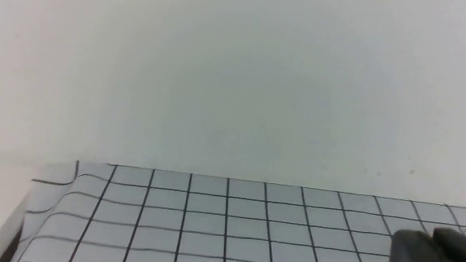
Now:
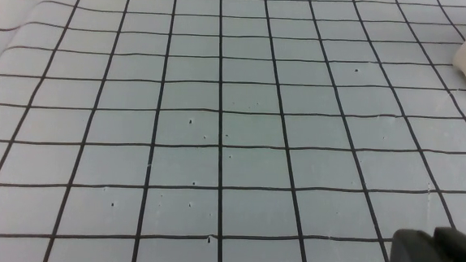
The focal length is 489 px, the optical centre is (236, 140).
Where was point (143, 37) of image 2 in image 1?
[157, 232]
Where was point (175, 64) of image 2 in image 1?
out of view
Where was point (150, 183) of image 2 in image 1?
out of view
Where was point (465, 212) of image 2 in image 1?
out of view
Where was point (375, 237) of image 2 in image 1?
out of view
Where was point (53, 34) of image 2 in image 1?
[78, 225]
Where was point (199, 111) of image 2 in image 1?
out of view
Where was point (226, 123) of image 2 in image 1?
out of view
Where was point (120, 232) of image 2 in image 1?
out of view
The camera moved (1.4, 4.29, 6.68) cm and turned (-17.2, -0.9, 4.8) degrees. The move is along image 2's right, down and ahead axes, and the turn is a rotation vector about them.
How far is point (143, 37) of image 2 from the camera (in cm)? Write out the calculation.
Same point in image 1: (157, 232)
Lens distortion: small
With the camera's turn undone = (157, 232) rotated by (17.2, 0.9, -4.8) degrees = (168, 90)
Disparity in y = 90 − 37 = 53 px
Pixels from centre = 90 − 140 = -50 px
Depth = (focal length × move down − pixels from centre × move ahead) / disparity = (489 × 4.29 − (-50) × 6.68) / 53 = (2097.81 − (-334)) / 53 = 2431.81 / 53 = 45.9 cm
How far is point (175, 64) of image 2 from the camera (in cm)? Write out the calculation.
Same point in image 1: out of view, so can't triangulate
Depth ≈ 43.4 cm
